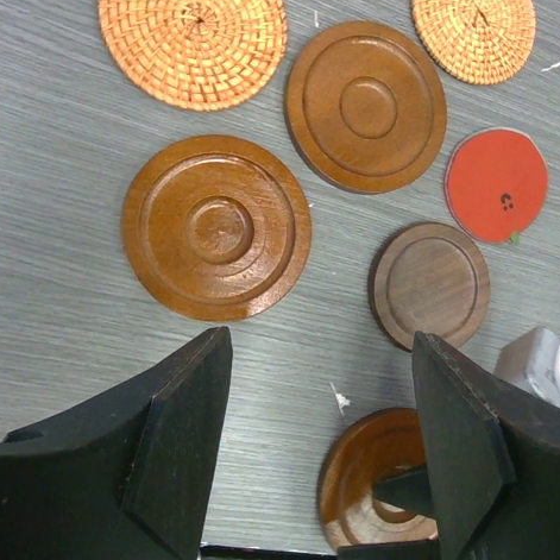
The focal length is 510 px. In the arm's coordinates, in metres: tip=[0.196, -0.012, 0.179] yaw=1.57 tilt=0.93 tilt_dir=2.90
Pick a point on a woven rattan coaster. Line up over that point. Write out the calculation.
Woven rattan coaster: pixel (194, 39)
Going straight down, the gripper lands at: (238, 312)
Error right in the image ~ -0.027 m
Error up in the image ~ 0.160 m
Image right, in the arm's axes = (cos(yaw), sin(yaw)) = (cos(1.57), sin(1.57)) = (0.001, 1.000)
Image up, in the arm's axes = (-sin(yaw), cos(yaw)) = (-1.000, 0.001)
Move = error right * image right + error up * image up = -0.027 * (0.001, 1.000) + 0.160 * (-1.000, 0.001) = (-0.160, -0.027) m
Target = tip + move = (0.196, -0.012) + (-0.160, -0.027) = (0.036, -0.039) m
Length of the move = sqrt((-0.160)**2 + (-0.027)**2) = 0.162 m
Lined up before moving (within 0.02 m)? 0.162 >= 0.02, so no
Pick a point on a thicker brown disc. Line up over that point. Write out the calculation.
Thicker brown disc: pixel (428, 277)
Going straight down, the gripper lands at: (238, 312)
Error right in the image ~ 0.127 m
Error up in the image ~ 0.022 m
Image right, in the arm's axes = (cos(yaw), sin(yaw)) = (cos(1.57), sin(1.57)) = (0.001, 1.000)
Image up, in the arm's axes = (-sin(yaw), cos(yaw)) = (-1.000, 0.001)
Move = error right * image right + error up * image up = 0.127 * (0.001, 1.000) + 0.022 * (-1.000, 0.001) = (-0.022, 0.127) m
Target = tip + move = (0.196, -0.012) + (-0.022, 0.127) = (0.174, 0.115) m
Length of the move = sqrt((-0.022)**2 + 0.127**2) = 0.129 m
Lined up before moving (within 0.02 m)? 0.129 >= 0.02, so no
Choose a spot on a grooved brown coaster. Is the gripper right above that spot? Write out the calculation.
Grooved brown coaster: pixel (365, 95)
Going straight down, the gripper lands at: (238, 312)
Error right in the image ~ 0.080 m
Error up in the image ~ 0.139 m
Image right, in the arm's axes = (cos(yaw), sin(yaw)) = (cos(1.57), sin(1.57)) = (0.001, 1.000)
Image up, in the arm's axes = (-sin(yaw), cos(yaw)) = (-1.000, 0.001)
Move = error right * image right + error up * image up = 0.080 * (0.001, 1.000) + 0.139 * (-1.000, 0.001) = (-0.139, 0.080) m
Target = tip + move = (0.196, -0.012) + (-0.139, 0.080) = (0.057, 0.068) m
Length of the move = sqrt((-0.139)**2 + 0.080**2) = 0.160 m
Lined up (within 0.02 m)? 0.160 >= 0.02, so no
